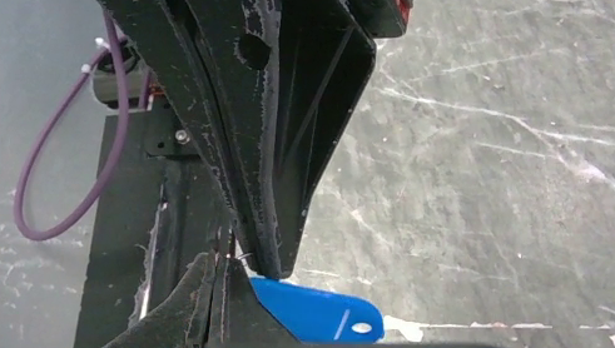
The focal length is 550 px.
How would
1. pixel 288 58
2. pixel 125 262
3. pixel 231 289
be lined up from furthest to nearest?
pixel 125 262
pixel 288 58
pixel 231 289

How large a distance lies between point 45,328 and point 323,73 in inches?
13.81

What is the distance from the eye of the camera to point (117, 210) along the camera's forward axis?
43.9cm

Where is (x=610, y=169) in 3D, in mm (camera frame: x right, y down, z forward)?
(217, -2, 420)

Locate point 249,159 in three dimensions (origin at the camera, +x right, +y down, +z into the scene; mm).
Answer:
(-16, -4, 146)

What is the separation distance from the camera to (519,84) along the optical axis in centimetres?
46.1

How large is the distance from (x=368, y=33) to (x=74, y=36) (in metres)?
0.456

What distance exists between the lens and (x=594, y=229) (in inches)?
15.79

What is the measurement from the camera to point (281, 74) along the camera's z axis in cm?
15.1

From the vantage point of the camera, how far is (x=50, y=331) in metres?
0.397

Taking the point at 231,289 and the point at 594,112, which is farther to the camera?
the point at 594,112

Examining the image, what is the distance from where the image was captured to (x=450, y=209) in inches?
16.43

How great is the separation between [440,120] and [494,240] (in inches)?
4.20

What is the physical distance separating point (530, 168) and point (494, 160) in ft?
0.084

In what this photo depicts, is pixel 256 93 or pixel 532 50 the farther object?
pixel 532 50

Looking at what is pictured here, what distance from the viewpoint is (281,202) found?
16.1 centimetres

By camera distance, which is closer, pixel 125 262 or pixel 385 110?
pixel 125 262

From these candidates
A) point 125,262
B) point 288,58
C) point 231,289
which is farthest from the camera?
point 125,262

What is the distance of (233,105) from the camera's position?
0.138m

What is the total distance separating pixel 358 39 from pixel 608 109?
345 mm

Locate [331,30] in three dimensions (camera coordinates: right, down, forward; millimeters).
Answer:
(6, -41, 159)

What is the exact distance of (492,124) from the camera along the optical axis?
0.447 meters

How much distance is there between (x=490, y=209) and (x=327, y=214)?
0.388 ft
